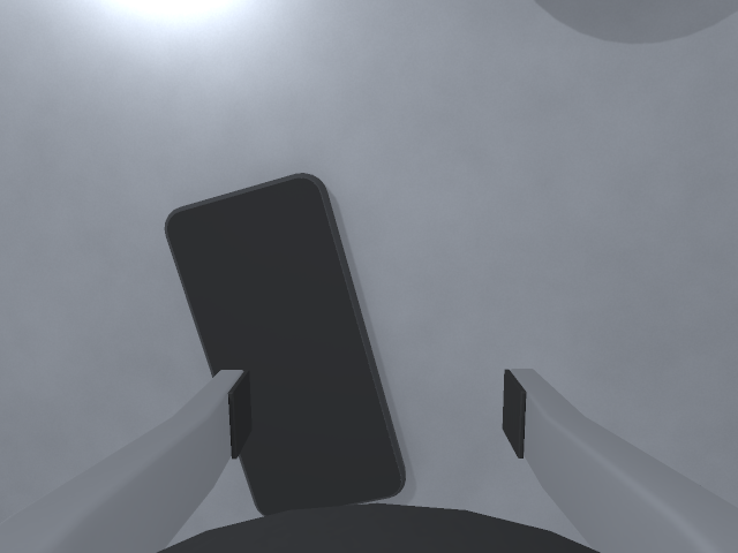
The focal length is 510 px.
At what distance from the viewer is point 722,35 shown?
19.4 cm

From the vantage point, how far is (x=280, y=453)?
0.753ft

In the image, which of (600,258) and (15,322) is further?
(15,322)

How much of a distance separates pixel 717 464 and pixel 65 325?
30.0 cm

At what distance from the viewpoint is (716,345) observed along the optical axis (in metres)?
0.213

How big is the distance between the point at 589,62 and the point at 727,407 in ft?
0.511

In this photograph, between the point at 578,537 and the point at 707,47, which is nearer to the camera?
the point at 707,47

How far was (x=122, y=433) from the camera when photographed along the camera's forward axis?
0.244 metres

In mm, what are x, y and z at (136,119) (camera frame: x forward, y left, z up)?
(218, 100, 67)

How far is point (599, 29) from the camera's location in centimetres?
19.7

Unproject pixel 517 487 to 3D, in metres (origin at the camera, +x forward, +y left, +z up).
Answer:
(0.231, -0.067, -0.096)

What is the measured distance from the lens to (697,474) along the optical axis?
0.732 feet

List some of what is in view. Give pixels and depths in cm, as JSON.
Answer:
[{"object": "phone", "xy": [291, 342], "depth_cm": 22.0}]

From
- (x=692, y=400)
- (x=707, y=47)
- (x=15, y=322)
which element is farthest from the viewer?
(x=15, y=322)

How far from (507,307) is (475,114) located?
81 mm

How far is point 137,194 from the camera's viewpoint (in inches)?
8.80

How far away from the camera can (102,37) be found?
0.700ft

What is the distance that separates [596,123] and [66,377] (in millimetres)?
261
